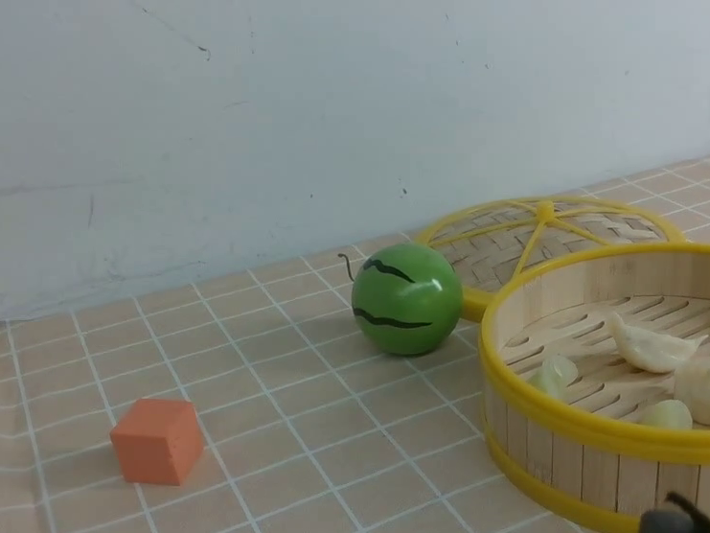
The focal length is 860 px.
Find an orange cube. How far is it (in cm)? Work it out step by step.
Pixel: (153, 437)
Opposite edges: (110, 439), (202, 444)
Apparent span = sqrt((202 - 110)^2 + (444 - 439)^2) = 92 px
Real span ≈ 5.2 cm
Distance from the camera = focal length * real span / apparent span = 860 * 5.2 / 92 = 48.6 cm
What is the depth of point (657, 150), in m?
0.879
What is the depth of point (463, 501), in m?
0.466
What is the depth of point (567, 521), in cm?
44.7
